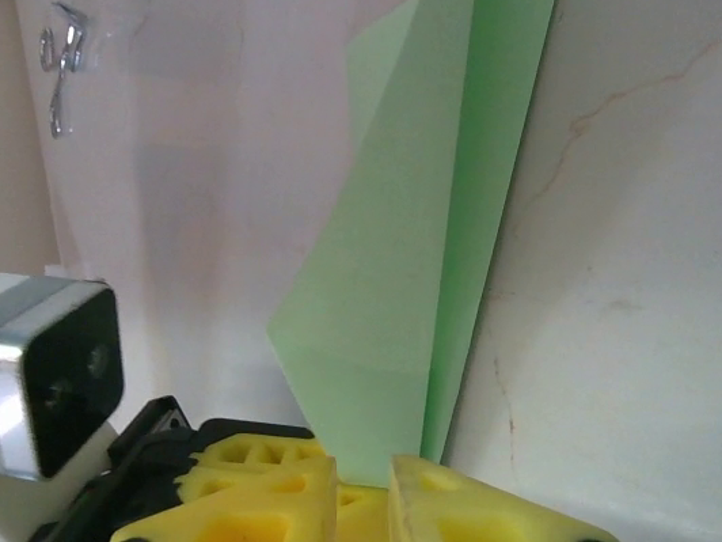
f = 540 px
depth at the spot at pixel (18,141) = 686 millimeters.
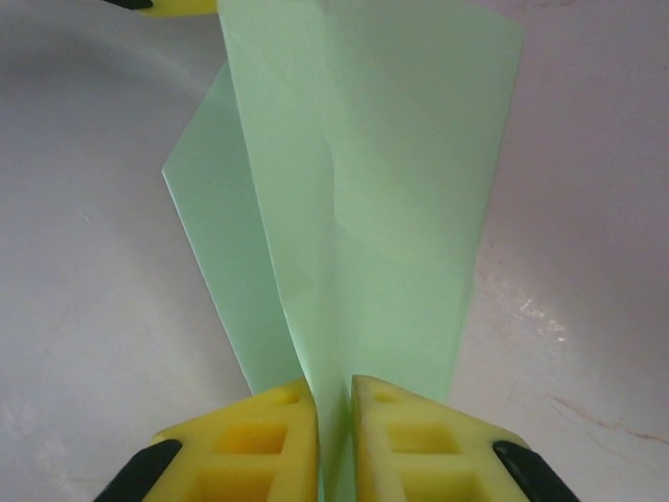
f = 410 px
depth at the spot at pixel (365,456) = 65 millimeters.
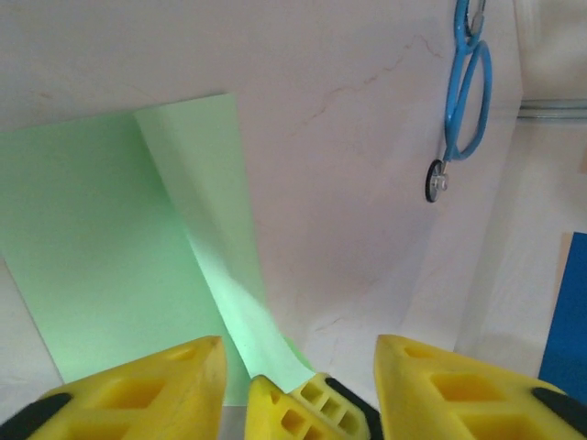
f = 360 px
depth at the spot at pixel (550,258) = 650 millimeters.
